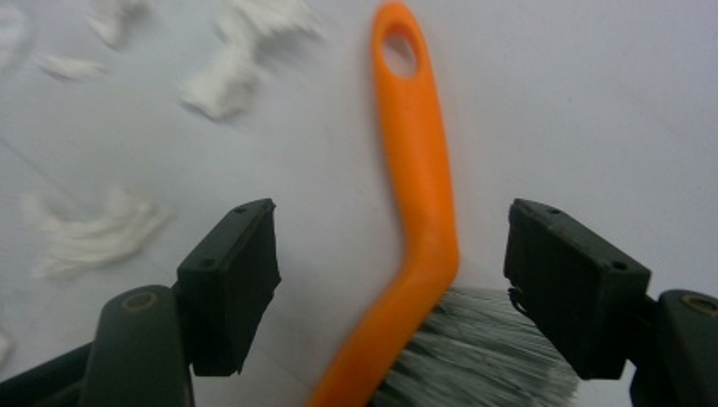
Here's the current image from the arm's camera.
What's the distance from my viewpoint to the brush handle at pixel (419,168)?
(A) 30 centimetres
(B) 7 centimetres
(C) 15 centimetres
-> (C) 15 centimetres
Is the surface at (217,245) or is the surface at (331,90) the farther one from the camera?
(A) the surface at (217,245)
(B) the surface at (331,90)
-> (B) the surface at (331,90)
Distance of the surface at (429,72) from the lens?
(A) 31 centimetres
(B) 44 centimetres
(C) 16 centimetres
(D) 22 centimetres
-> (C) 16 centimetres
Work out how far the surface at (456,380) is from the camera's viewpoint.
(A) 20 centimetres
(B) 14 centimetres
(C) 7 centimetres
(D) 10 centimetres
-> (B) 14 centimetres
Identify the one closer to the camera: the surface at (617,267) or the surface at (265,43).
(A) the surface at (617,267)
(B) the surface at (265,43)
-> (A) the surface at (617,267)
